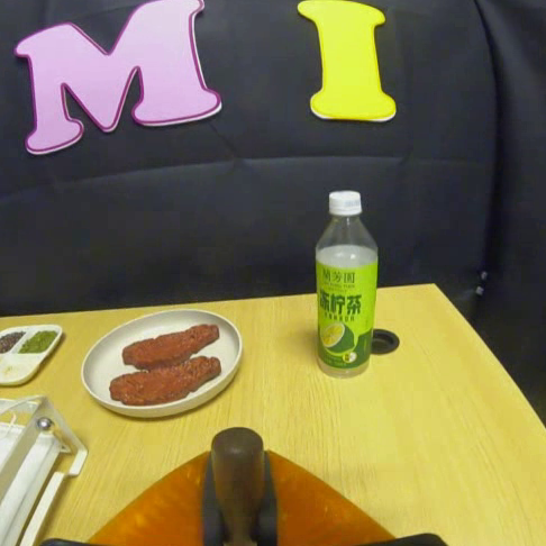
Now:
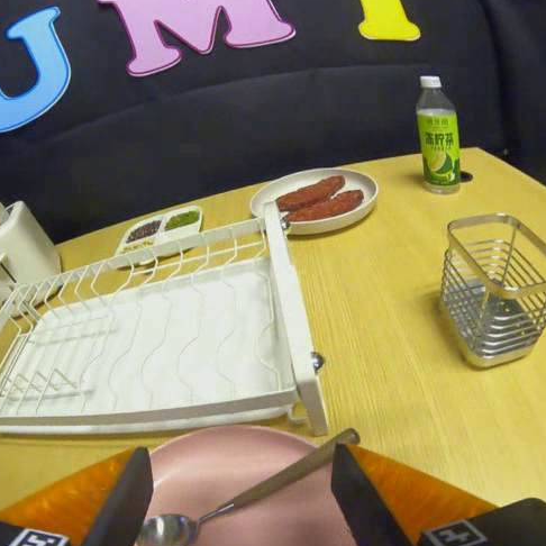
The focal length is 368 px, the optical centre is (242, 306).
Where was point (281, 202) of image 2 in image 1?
[129, 354]
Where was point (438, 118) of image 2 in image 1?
[341, 270]
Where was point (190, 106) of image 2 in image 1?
[84, 198]
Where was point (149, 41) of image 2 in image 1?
[52, 109]
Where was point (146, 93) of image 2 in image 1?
[42, 175]
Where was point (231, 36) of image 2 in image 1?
[142, 109]
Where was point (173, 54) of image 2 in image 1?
[74, 129]
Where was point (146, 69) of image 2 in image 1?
[44, 145]
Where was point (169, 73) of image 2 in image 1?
[67, 153]
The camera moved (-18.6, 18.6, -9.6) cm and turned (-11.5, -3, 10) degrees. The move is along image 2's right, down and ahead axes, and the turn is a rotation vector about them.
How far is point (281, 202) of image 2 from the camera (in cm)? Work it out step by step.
Same point in image 1: (129, 354)
Lens distortion: too large to triangulate
Depth by eye ≈ 56.8 cm
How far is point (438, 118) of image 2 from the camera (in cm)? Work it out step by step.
Same point in image 1: (341, 270)
Lens distortion: too large to triangulate
Depth by eye ≈ 39.9 cm
